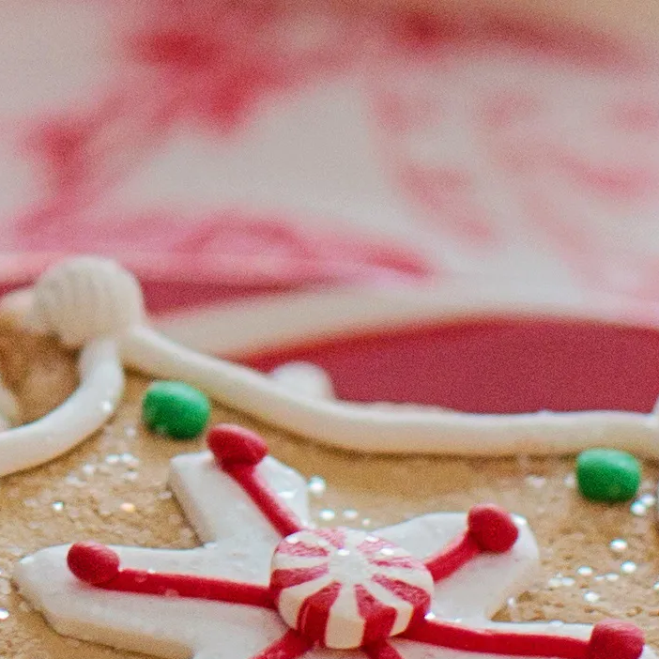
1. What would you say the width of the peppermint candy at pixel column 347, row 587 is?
~1.1 centimetres
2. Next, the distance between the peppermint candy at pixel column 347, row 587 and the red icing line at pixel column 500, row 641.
~1.1 centimetres
